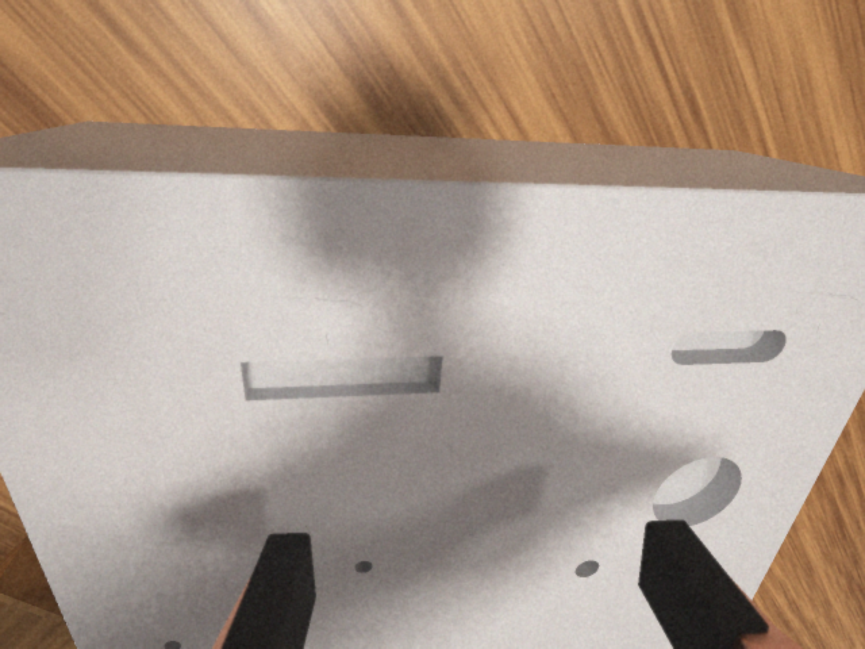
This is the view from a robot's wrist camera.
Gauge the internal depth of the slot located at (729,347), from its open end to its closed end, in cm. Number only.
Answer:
0.7
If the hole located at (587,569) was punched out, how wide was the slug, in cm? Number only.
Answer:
0.7
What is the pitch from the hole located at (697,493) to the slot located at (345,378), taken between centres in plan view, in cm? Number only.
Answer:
10.1
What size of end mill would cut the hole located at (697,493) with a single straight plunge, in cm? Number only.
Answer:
2.5
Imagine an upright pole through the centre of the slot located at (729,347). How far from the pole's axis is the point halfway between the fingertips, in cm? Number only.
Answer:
6.8
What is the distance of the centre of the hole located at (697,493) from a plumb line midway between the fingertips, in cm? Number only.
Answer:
7.0
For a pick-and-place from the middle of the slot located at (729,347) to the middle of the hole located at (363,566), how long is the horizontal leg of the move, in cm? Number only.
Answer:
10.2
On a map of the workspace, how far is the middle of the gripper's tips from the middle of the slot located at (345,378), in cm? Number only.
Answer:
3.4
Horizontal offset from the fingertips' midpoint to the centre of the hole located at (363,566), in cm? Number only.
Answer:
3.8
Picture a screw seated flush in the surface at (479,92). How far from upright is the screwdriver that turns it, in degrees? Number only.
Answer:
0
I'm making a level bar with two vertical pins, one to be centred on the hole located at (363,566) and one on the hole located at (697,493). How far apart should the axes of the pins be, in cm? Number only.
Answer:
9.0
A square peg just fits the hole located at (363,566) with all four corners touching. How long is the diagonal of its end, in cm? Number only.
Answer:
0.4
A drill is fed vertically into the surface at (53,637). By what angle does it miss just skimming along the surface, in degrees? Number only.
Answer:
90
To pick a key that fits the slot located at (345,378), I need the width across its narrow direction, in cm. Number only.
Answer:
0.9
